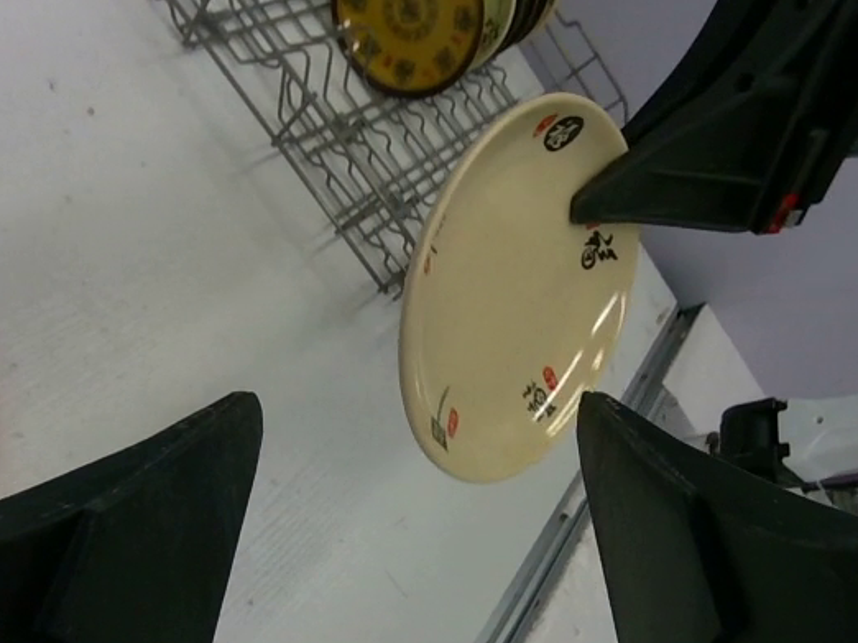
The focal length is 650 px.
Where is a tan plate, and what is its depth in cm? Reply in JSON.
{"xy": [515, 291], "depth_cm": 26.7}
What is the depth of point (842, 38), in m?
0.227
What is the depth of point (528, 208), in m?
0.253
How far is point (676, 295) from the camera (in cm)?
91.6
